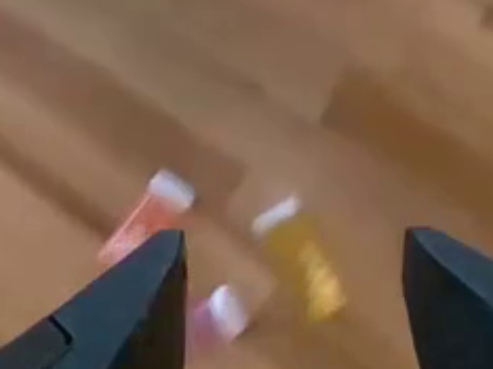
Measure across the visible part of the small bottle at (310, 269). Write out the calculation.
Physical span ≈ 6.7 cm
Opposite edges: (271, 209), (337, 310)
Apparent span = √((337 − 271)² + (310 − 209)²) = 121 px
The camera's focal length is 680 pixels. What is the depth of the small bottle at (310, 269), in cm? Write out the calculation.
Distance = focal length × physical span / apparent span = 680 × 6.7 / 121 = 37.7 cm
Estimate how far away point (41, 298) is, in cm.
42.0
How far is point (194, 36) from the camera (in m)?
0.41
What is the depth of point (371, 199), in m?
0.38
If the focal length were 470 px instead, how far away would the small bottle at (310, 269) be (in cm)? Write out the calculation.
Distance = focal length × physical span / apparent span = 470 × 6.7 / 121 = 26.0 cm
